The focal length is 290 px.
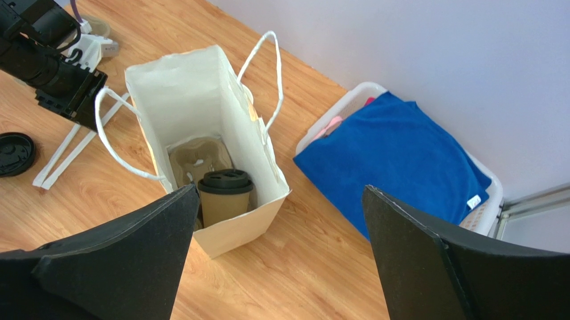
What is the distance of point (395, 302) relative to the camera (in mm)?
109

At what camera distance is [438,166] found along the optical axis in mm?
526

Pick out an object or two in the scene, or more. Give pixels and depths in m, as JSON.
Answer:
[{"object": "open paper bag", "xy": [201, 94], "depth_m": 0.433}, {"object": "cardboard cup carrier", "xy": [194, 156], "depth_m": 0.562}, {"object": "takeout coffee", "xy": [225, 196], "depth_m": 0.436}]

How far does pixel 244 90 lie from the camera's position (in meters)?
0.36

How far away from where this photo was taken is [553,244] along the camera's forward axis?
537 mm

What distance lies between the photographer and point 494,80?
0.49 m

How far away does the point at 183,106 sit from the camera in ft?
1.44

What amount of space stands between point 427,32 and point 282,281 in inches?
20.21

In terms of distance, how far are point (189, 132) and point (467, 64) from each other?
0.51 metres

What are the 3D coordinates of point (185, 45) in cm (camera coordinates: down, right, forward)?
(-28.1, -23.5, 70.3)

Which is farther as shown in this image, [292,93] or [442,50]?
[292,93]

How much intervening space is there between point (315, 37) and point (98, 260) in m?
0.68

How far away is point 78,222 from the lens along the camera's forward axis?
0.50m

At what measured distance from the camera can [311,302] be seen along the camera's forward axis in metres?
0.51

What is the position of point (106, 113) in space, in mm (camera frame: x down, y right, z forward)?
(-95, -364, 593)

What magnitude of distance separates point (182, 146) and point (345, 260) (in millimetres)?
378

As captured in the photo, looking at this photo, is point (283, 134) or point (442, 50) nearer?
point (442, 50)
